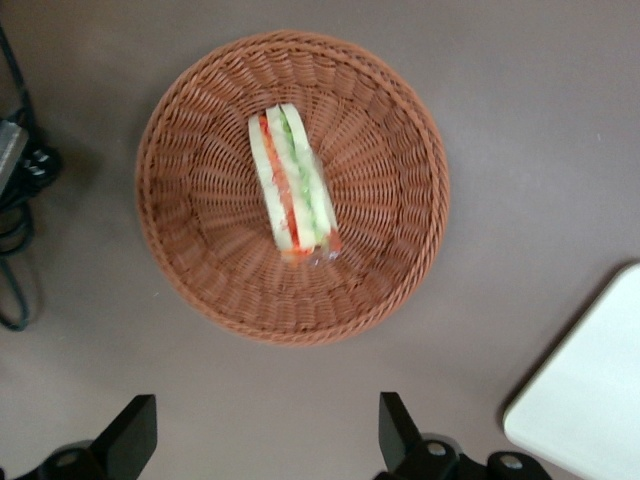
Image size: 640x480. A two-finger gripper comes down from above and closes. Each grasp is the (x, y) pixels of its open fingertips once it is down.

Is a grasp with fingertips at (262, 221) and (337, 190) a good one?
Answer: Yes

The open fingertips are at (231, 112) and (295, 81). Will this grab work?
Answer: No

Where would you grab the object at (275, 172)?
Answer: [[256, 198], [332, 179]]

